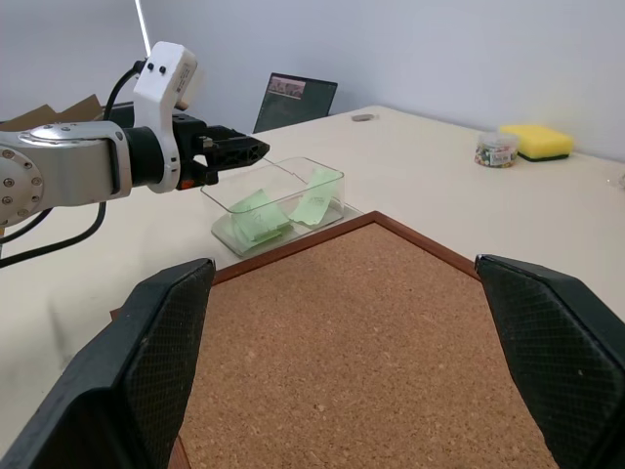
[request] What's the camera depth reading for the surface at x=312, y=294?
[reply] Roughly 352 mm.
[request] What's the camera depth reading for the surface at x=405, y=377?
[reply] Roughly 264 mm.
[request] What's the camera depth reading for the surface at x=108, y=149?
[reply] Roughly 278 mm.
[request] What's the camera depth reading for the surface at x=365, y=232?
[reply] Roughly 447 mm.
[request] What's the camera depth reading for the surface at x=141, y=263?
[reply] Roughly 430 mm.
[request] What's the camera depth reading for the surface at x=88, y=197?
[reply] Roughly 278 mm.
